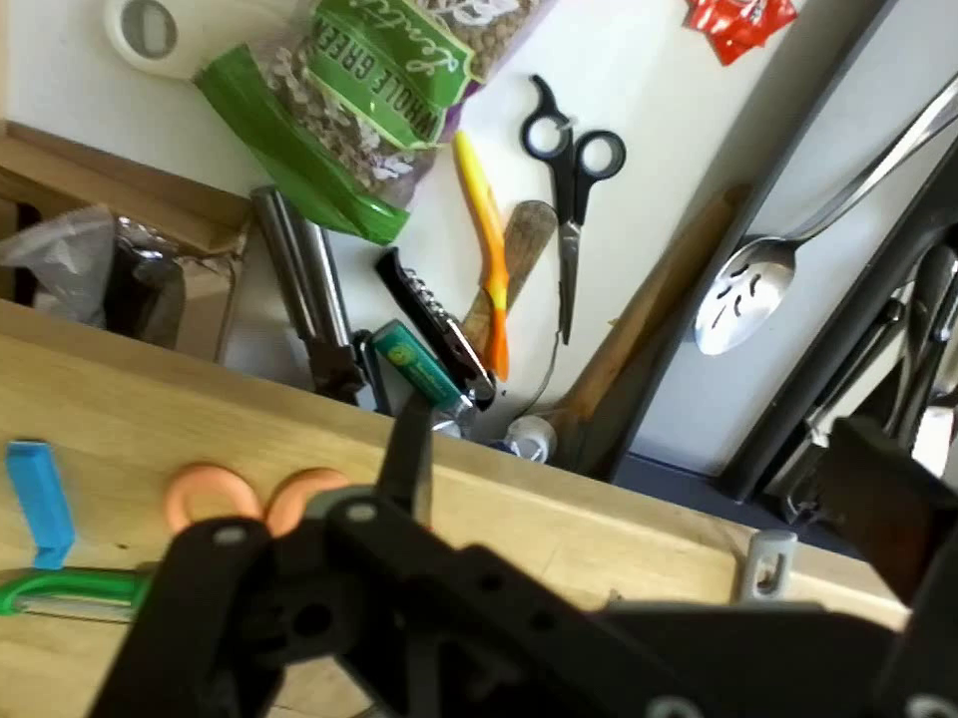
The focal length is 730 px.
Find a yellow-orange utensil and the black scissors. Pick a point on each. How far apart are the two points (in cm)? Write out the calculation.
Yellow-orange utensil: pixel (479, 195), depth ~ 42.8 cm
Black scissors: pixel (577, 176), depth ~ 42.8 cm
Offset in the image plane ~ 5.8 cm
Depth offset = 42.8 - 42.8 = 0.0 cm
Distance = sqrt(offset in the image plane**2 + depth offset**2) = sqrt(5.8**2 + 0.0**2) = 5.8 cm
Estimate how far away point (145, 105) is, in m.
0.42
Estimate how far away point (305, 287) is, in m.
0.45
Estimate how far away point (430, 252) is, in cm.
46.1
